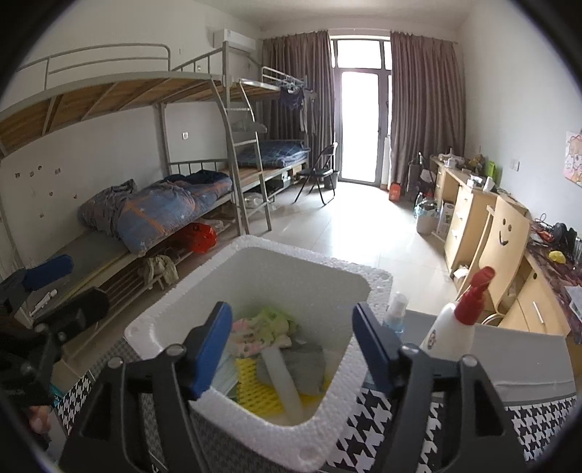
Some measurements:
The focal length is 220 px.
Input: How much distance separates the camera from the spot at pixel (447, 347)? Report lengths in inches.
Output: 6.0 inches.
Input: The pink-and-green floral cloth @ (262, 329) is how far from the white foam box @ (167, 328)? Report lengths in inches.
Output: 4.4 inches.
Input: I want to know how far the spot at pixel (254, 341) is from the camera. Report lengths in inches.
Output: 9.2 inches.
Input: distance from camera to the white foam box @ (167, 328)? Report lengths in inches.
Output: 6.6 inches.
Input: Say how much deeper the pink-and-green floral cloth @ (262, 329) sits than the red nozzle @ (470, 307). Report lengths in inches.
Output: 4.1 inches.
Input: Calculate the distance from the houndstooth-patterned table @ (378, 426) to the red nozzle @ (470, 307). Report lengths in inches.
Output: 6.9 inches.
Input: Estimate, in the real 3D scene, the distance from the white tube @ (284, 378) to the spot at pixel (344, 80). Report lengths in inches.
Output: 153.9 inches.
